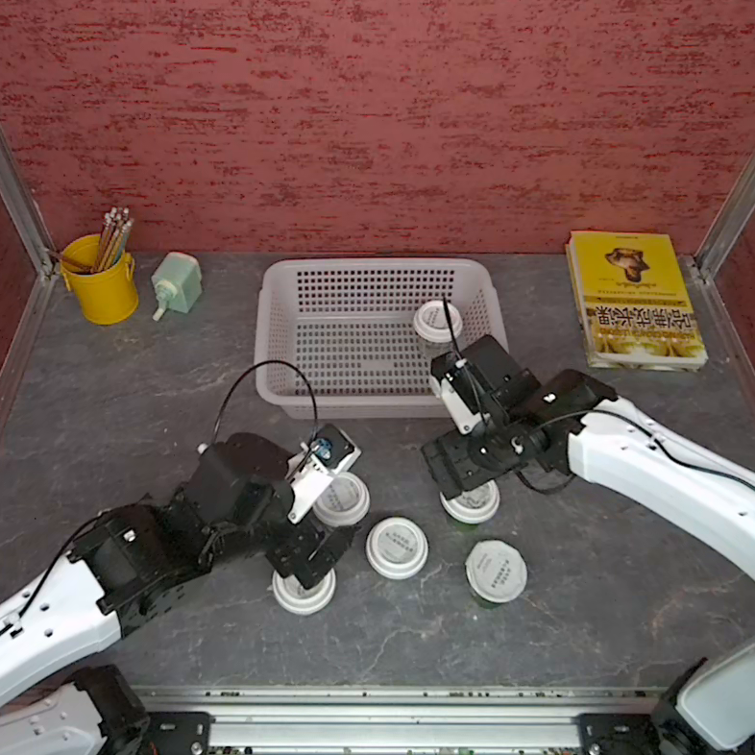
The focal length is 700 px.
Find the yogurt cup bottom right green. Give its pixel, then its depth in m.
(496, 570), 0.822 m
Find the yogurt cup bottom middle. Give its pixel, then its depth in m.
(397, 547), 0.837 m
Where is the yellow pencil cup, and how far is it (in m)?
(108, 296), 1.101 m
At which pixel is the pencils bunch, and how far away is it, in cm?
(115, 228), 103.6 cm
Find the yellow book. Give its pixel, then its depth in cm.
(632, 294), 114.5 cm
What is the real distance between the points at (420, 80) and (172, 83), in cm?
35.6
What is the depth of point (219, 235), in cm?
124.1
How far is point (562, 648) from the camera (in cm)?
82.9
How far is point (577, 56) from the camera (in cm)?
97.3
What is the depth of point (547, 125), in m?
1.058
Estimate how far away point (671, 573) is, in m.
0.887
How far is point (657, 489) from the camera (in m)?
0.526
